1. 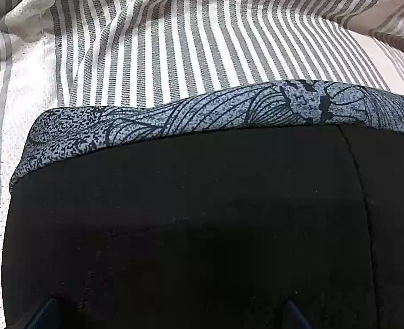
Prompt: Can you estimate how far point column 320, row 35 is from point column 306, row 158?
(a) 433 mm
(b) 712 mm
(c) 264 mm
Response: (c)

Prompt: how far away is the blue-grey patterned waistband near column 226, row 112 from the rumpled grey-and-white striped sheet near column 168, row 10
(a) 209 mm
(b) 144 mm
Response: (a)

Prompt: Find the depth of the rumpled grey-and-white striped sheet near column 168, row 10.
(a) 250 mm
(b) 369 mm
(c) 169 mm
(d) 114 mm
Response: (a)

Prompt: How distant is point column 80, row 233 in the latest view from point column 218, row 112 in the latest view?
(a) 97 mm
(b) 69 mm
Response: (b)

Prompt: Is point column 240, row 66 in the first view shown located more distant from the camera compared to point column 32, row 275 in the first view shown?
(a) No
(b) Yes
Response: (b)

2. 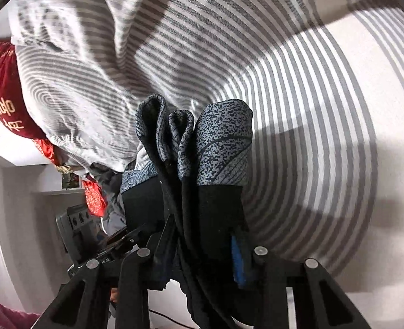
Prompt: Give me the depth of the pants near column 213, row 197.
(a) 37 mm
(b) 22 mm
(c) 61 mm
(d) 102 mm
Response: (d)

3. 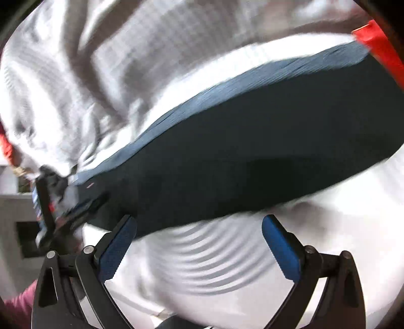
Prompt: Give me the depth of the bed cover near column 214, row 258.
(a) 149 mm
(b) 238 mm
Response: (a)

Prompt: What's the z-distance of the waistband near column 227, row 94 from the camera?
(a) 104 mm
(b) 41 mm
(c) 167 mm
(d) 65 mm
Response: (c)

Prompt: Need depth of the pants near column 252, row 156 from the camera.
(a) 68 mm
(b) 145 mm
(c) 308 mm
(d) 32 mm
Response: (b)

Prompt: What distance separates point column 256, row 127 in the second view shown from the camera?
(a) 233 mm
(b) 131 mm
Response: (a)

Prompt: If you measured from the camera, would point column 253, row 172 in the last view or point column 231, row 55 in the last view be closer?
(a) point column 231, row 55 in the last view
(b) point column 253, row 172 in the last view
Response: (b)

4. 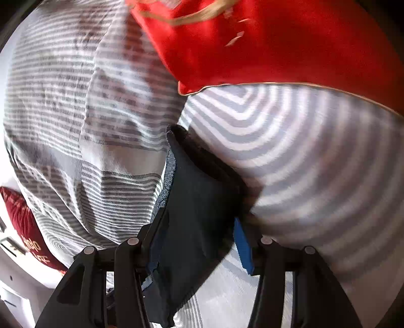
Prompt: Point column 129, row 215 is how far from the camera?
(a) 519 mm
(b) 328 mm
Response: (b)

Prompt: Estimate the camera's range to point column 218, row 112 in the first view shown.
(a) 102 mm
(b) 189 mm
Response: (a)

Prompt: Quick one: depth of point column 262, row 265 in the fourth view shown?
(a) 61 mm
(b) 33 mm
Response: (a)

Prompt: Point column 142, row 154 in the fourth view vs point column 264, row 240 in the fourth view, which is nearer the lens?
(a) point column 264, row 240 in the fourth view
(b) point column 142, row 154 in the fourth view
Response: (a)

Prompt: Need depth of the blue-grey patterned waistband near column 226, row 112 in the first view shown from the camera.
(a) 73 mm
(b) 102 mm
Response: (b)

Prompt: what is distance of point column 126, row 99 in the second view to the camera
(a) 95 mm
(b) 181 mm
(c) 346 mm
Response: (c)

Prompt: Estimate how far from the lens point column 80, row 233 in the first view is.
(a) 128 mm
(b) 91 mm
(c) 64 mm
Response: (b)

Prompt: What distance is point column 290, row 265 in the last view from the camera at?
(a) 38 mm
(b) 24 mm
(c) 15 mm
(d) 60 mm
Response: (d)

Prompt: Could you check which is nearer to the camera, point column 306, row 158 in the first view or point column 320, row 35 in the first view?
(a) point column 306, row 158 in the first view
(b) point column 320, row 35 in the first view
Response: (a)

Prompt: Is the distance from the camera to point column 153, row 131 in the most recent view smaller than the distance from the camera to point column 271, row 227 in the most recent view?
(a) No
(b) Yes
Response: (a)

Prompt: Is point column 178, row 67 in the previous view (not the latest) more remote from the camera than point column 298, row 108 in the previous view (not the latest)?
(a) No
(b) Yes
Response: (b)

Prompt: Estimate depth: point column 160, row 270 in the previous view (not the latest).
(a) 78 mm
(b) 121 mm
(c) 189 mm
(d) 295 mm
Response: (c)

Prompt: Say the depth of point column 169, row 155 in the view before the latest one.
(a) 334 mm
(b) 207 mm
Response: (b)

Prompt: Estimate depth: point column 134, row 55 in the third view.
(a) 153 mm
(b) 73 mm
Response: (a)

